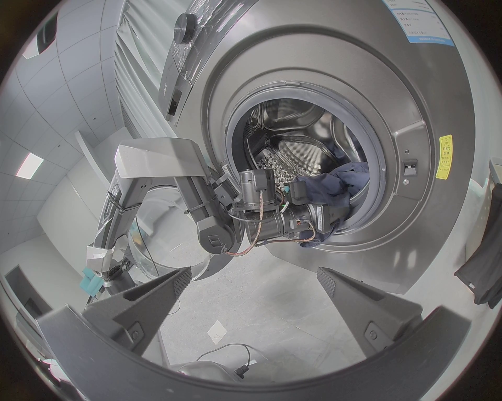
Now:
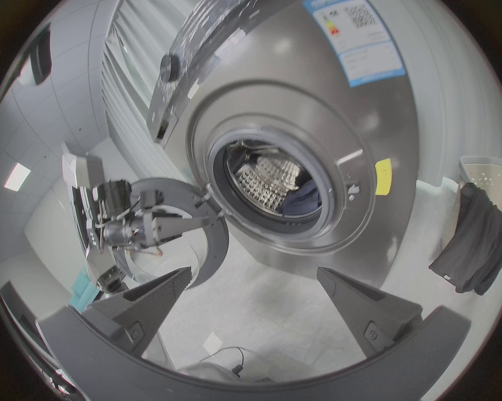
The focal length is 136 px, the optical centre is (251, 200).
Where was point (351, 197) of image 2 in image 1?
[406, 181]
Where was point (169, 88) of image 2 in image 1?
[183, 50]
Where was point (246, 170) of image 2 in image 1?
[266, 155]
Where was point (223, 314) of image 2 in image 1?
[232, 308]
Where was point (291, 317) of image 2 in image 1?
[306, 318]
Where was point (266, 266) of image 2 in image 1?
[282, 260]
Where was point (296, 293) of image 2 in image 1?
[312, 292]
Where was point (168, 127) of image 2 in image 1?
[181, 99]
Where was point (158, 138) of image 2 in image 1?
[170, 114]
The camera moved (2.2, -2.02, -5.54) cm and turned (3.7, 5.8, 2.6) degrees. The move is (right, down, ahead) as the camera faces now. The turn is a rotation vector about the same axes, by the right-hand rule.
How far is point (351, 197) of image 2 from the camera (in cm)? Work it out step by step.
Match in image 1: (406, 181)
Lens distortion: too large to triangulate
Estimated depth ≈ 19.4 cm
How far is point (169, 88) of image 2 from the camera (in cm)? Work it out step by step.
Match in image 1: (183, 50)
Lens distortion: too large to triangulate
Estimated depth ≈ 20.2 cm
